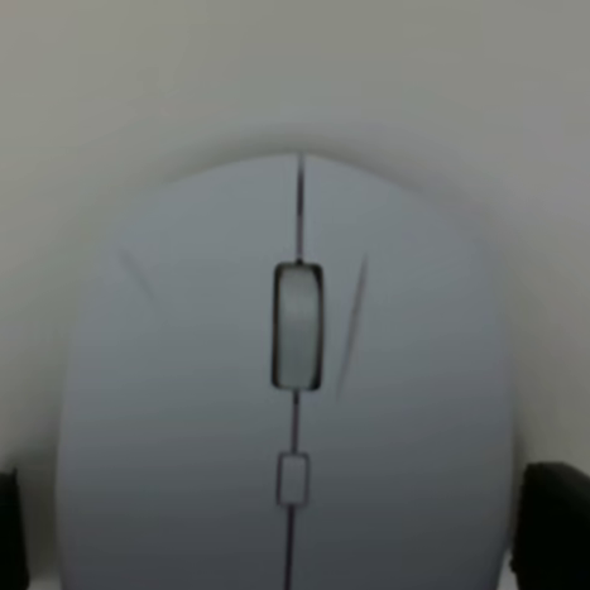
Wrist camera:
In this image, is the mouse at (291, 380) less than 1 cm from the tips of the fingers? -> no
